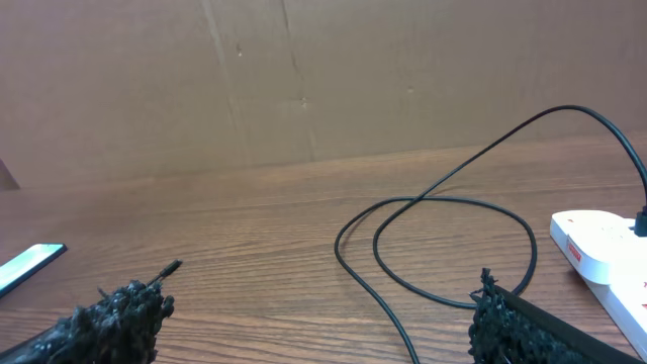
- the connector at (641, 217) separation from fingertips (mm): 291
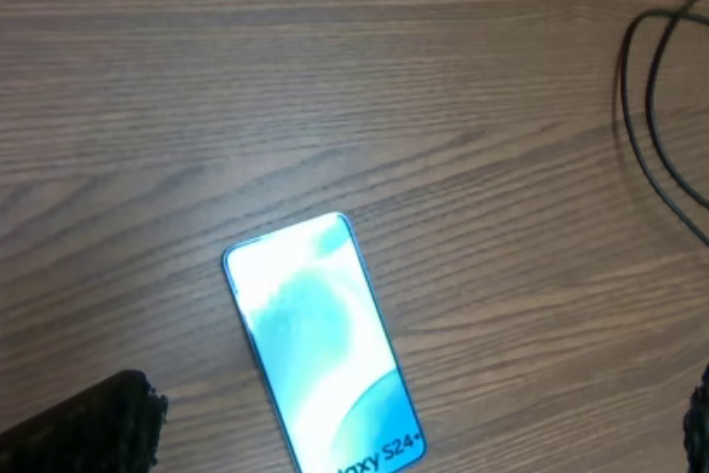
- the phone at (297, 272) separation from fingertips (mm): 241
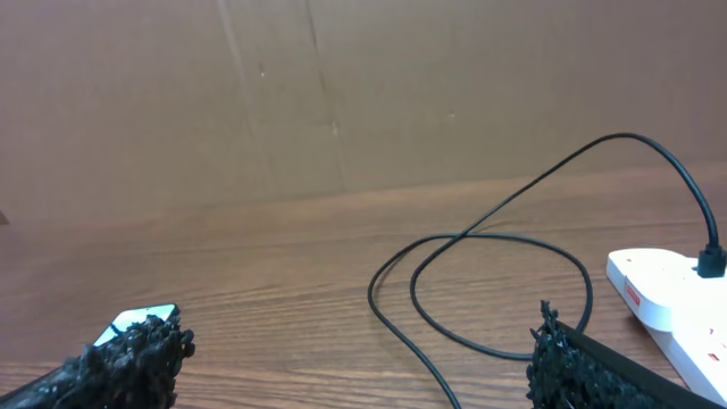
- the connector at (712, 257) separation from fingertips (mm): 286
